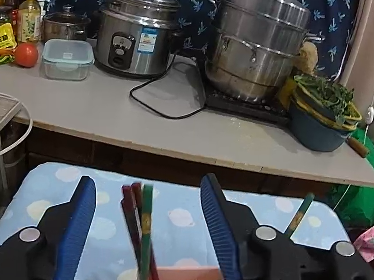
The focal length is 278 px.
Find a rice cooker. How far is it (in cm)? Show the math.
Location: (135, 32)
Opposite edges: (99, 26), (172, 39)
Size in the image = √((172 - 99)² + (39 - 26)²) = 74 px
True size ≈ 22.6 cm
Depth = focal length × true size / size in the image = 278 × 22.6 / 74 = 84.9 cm
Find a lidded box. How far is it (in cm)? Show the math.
Location: (67, 59)
Opposite edges: (40, 57), (93, 62)
Size in the image = √((93 - 40)² + (62 - 57)²) = 53 px
True size ≈ 14.8 cm
Depth = focal length × true size / size in the image = 278 × 14.8 / 53 = 77.6 cm
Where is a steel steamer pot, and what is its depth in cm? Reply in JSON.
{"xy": [259, 41], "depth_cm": 68.0}
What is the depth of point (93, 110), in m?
0.653
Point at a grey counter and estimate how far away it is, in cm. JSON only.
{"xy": [146, 127], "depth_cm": 63.7}
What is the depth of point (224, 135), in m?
0.674
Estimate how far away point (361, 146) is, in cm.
73.5
